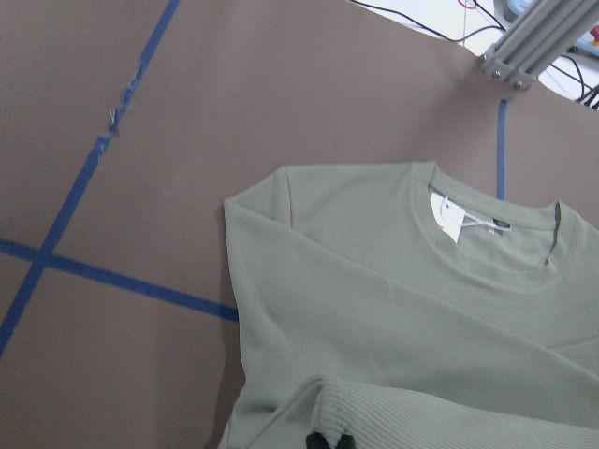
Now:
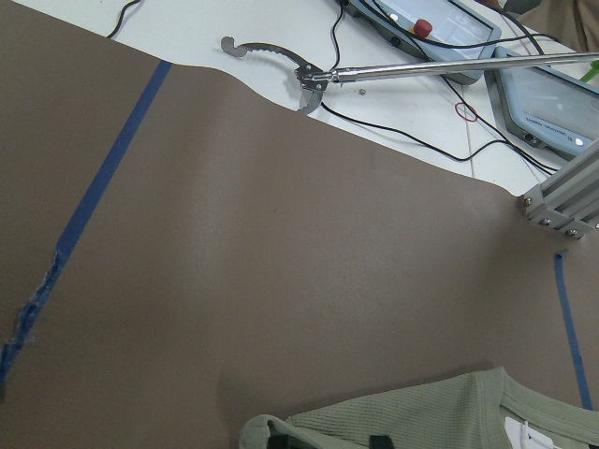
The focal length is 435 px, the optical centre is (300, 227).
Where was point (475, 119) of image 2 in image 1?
[475, 6]
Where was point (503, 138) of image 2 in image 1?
[497, 25]
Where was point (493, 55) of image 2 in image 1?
out of view
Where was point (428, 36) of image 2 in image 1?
out of view
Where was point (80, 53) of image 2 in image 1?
out of view
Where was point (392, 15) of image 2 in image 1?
out of view
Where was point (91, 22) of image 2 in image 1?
out of view
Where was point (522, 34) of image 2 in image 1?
out of view
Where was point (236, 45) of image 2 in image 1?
out of view
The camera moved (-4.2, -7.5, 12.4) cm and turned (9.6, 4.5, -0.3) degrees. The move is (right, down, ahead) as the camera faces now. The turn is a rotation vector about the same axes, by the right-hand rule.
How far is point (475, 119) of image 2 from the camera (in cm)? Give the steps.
In image 1: (475, 6)
Lens distortion: small
With the camera's turn undone = (475, 6) rotated by (-9.6, -4.5, 0.3) degrees = (427, 96)
Disparity in x = 427 - 475 = -48 px
Pixels from centre = 427 - 300 = 127 px
Depth = (focal length · move right - pixels from centre · move ahead) / disparity = (435 · (-4.2) - 127 · 12.4) / (-48) = (-1827 - 1574.8) / (-48) = -3401.8 / (-48) = 70.9 cm
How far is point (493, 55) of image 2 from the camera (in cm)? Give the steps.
In image 1: out of view, so can't triangulate
Depth ≈ 79.4 cm
